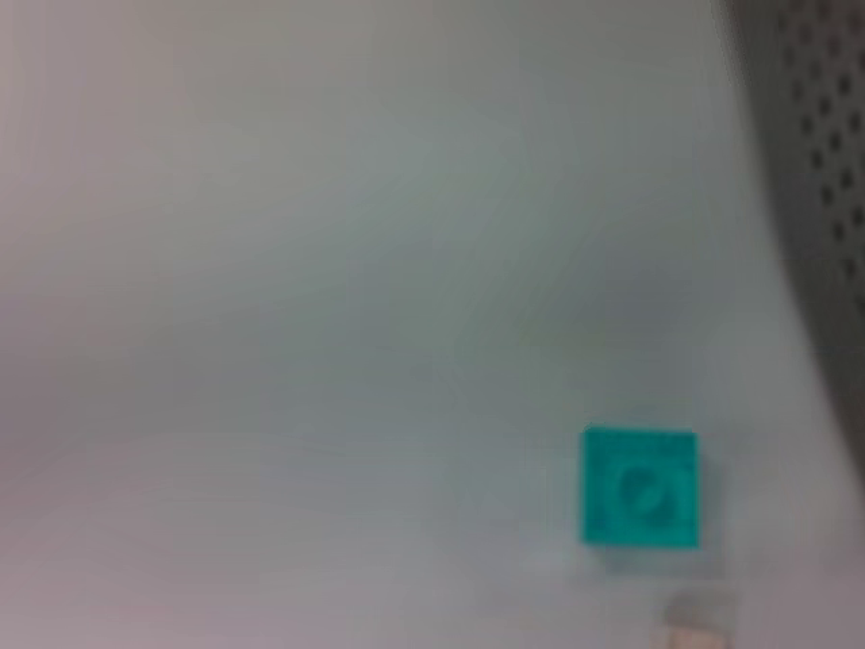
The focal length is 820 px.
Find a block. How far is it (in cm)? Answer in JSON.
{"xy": [641, 473], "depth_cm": 23.9}
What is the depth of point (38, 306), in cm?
25.6
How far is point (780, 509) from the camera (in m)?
0.242
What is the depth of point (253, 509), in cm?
24.2
